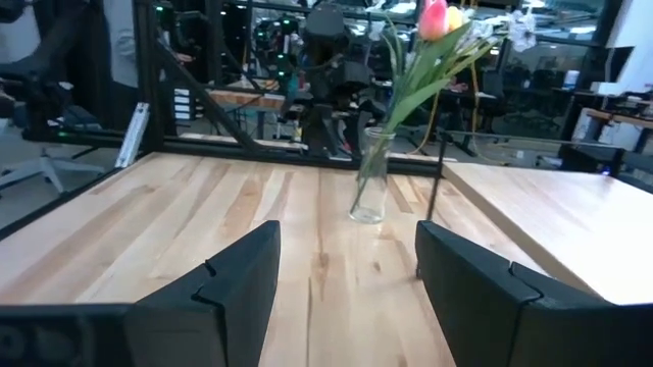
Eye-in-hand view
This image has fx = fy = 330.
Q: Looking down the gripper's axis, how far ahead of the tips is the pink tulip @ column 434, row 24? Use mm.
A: 321 mm.
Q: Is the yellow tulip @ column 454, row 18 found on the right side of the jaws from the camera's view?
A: Yes.
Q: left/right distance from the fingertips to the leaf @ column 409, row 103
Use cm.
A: Right 10.1 cm.
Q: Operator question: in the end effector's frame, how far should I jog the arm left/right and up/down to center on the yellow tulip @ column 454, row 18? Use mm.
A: Right 137 mm; up 96 mm.
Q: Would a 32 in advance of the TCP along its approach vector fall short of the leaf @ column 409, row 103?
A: No.
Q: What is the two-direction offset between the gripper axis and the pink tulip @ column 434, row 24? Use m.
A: Right 0.113 m; up 0.090 m.
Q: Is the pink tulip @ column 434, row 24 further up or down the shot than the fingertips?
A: Up.
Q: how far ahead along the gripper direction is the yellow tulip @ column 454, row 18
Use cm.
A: 32.4 cm.
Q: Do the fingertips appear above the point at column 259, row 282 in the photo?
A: Yes.
